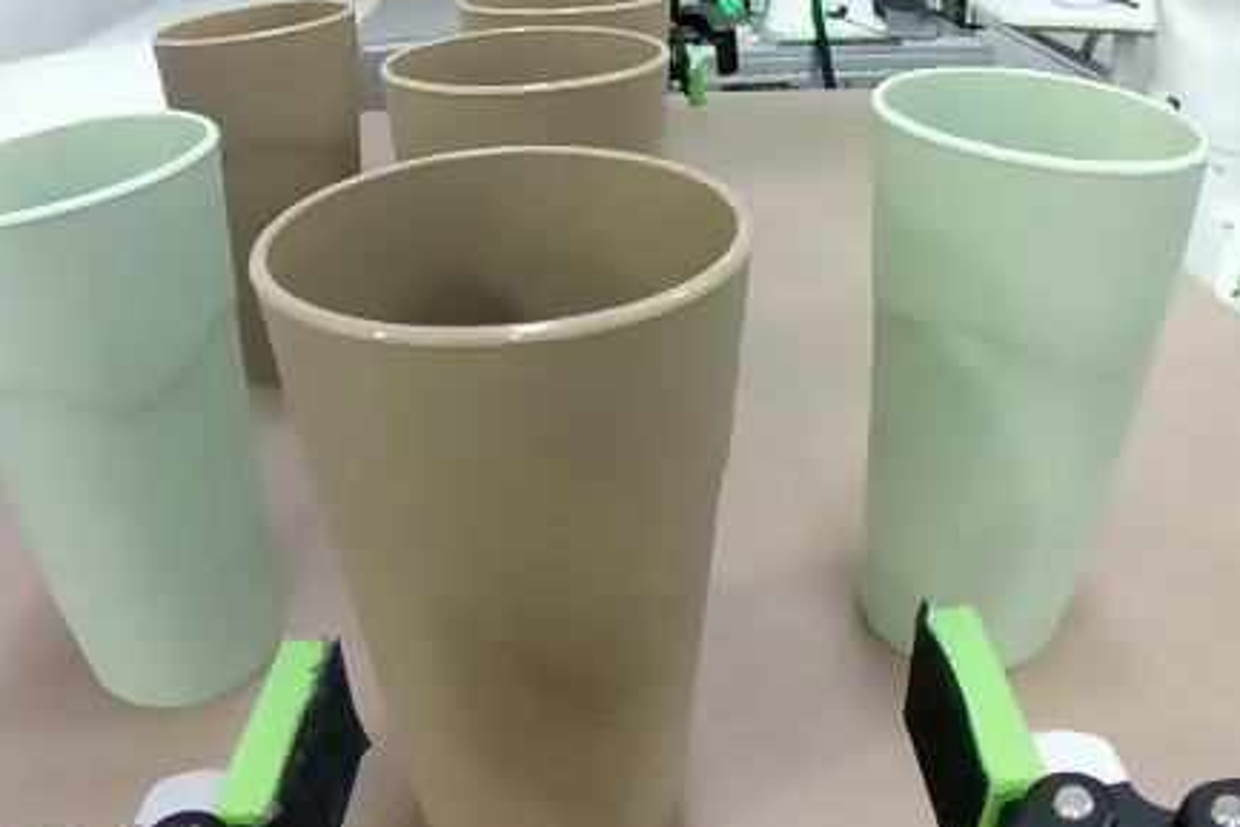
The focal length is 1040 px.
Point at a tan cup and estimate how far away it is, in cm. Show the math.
Location: (508, 648)
Edges: (319, 497), (712, 539)
Apparent size = sqrt((712 - 319)**2 + (539 - 497)**2) = 395 px
Physical size ~ 7.6 cm
Depth = focal length * physical size / apparent size = 1040 * 7.6 / 395 = 20.0 cm
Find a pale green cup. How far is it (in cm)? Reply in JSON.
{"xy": [1035, 198], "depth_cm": 20.4}
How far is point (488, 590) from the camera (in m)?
0.18
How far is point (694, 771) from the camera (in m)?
0.27
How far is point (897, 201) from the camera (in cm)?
23.8
